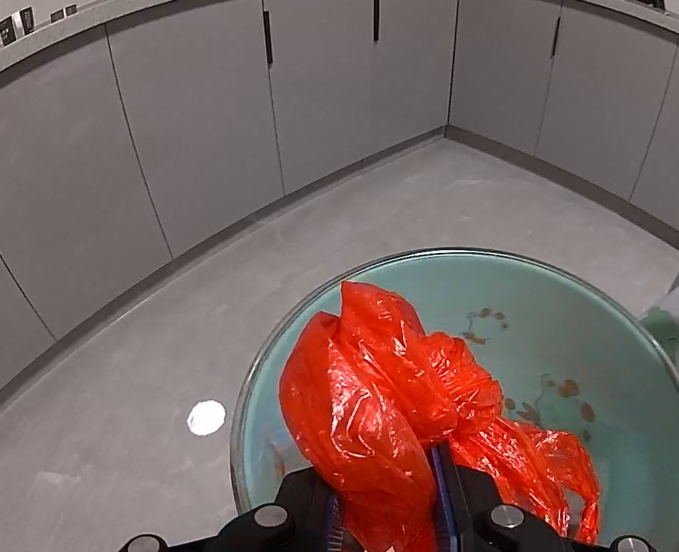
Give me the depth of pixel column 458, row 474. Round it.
The depth is 8 cm.
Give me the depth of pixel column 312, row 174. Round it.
The depth is 132 cm.
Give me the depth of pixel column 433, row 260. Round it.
The depth is 24 cm.
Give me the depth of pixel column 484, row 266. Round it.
The depth is 24 cm.
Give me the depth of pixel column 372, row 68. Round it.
The depth is 124 cm.
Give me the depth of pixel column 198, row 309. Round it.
The depth is 107 cm.
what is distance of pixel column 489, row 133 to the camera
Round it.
It's roughly 155 cm from the lens.
